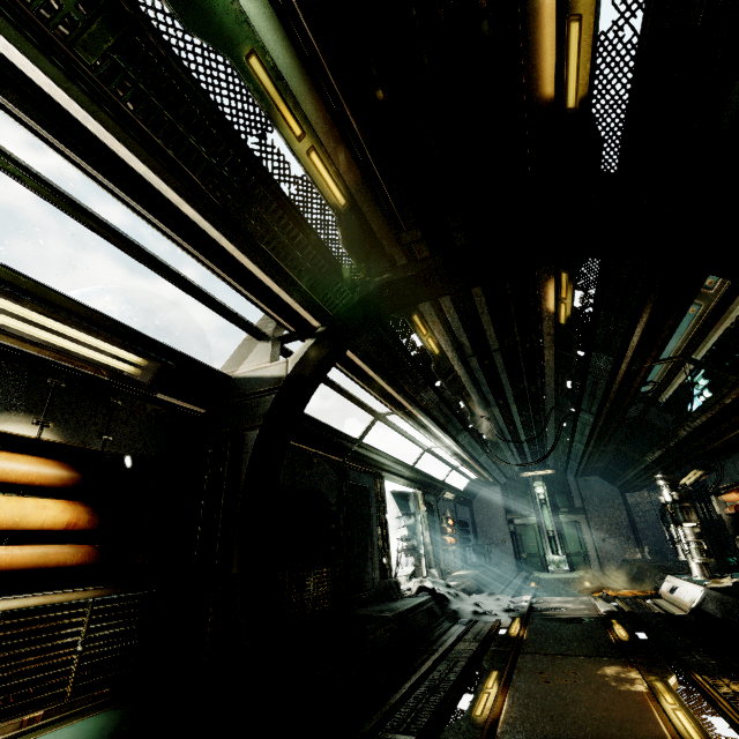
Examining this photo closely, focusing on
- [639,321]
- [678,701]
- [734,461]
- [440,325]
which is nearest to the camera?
[678,701]

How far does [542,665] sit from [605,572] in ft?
47.8

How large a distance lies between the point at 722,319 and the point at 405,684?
23.5ft

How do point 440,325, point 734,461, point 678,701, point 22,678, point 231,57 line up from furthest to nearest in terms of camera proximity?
point 734,461 → point 440,325 → point 678,701 → point 22,678 → point 231,57

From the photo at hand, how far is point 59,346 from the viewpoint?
129 inches

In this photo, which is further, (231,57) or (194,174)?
(194,174)

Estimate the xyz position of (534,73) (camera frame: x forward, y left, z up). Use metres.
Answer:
(2.79, -1.24, 2.23)

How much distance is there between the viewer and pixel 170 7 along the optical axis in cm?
218

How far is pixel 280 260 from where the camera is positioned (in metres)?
3.64

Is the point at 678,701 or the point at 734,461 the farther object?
the point at 734,461

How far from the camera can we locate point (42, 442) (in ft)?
10.5

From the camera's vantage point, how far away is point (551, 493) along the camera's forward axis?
1839 centimetres

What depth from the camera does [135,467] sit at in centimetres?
402

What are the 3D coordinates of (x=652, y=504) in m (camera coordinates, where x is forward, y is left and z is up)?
(16.52, -12.67, -6.01)

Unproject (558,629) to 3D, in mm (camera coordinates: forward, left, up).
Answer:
(6719, -3433, -4735)

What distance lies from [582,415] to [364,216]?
8242mm

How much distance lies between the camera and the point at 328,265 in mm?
3994

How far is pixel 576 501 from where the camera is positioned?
1786 cm

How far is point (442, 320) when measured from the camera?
6.24 m

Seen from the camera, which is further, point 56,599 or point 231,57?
point 56,599

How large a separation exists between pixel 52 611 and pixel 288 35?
4.79m

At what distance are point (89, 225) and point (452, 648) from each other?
7170 mm

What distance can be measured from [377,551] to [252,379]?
5.83 m
